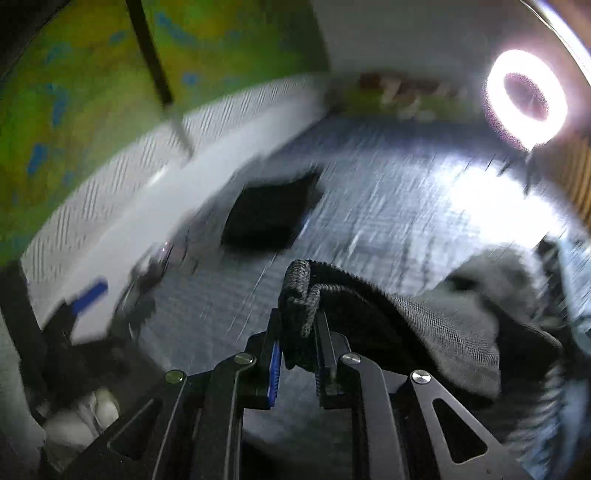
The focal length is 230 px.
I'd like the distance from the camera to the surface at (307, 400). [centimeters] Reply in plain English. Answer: The camera is separated from the surface at (307, 400) by 28.5 cm.
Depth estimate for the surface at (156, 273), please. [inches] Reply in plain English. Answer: The camera is separated from the surface at (156, 273) by 23.3 in.
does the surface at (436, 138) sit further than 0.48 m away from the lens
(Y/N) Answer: Y
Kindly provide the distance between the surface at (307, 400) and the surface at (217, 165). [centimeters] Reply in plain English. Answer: A string stretched from the surface at (307, 400) to the surface at (217, 165) would measure 84.8 cm.
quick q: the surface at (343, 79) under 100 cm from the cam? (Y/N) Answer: N
